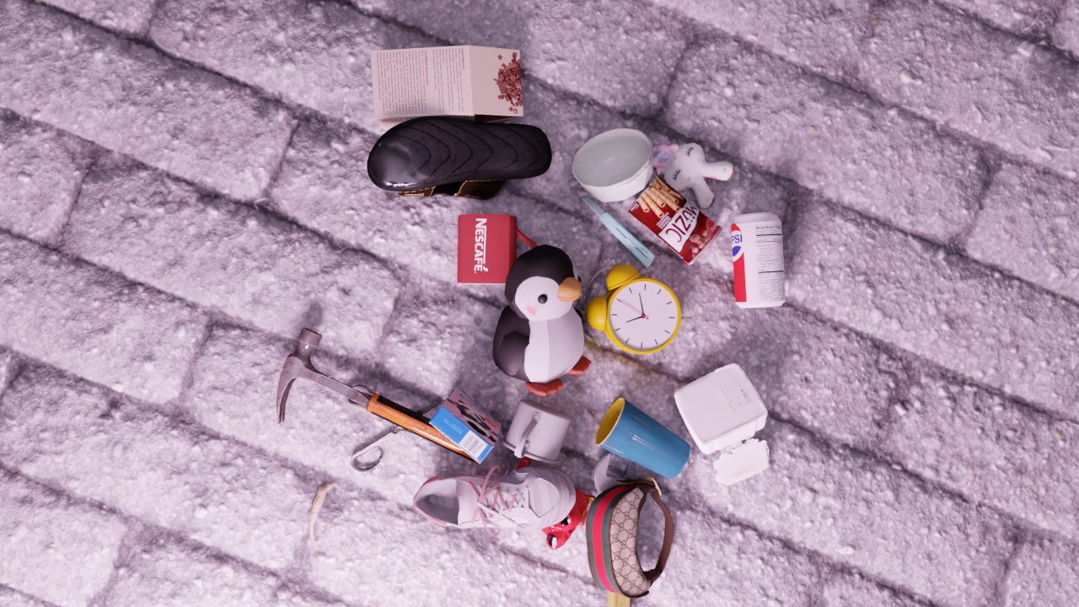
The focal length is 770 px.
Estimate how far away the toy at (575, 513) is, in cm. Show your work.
Opposite edges: (515, 469), (588, 511)
Real size ~ 12.2 cm
Size in pixels = sqrt((588 - 515)**2 + (511 - 469)**2) = 84 px
Distance from the camera = focal length * real size / size in pixels = 770 * 12.2 / 84 = 111.8 cm
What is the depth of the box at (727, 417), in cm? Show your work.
Opposite edges: (705, 374), (757, 474)
Real size ~ 16.3 cm
Size in pixels = sqrt((757 - 705)**2 + (474 - 374)**2) = 113 px
Distance from the camera = focal length * real size / size in pixels = 770 * 16.3 / 113 = 111.1 cm
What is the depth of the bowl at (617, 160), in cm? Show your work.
Opposite edges: (571, 166), (652, 166)
Real size ~ 11.5 cm
Size in pixels = 652 - 571 = 81 px
Distance from the camera = focal length * real size / size in pixels = 770 * 11.5 / 81 = 109.3 cm
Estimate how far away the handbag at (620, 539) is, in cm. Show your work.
Opposite edges: (629, 480), (629, 600)
Real size ~ 17.2 cm
Size in pixels = 600 - 480 = 120 px
Distance from the camera = focal length * real size / size in pixels = 770 * 17.2 / 120 = 110.4 cm
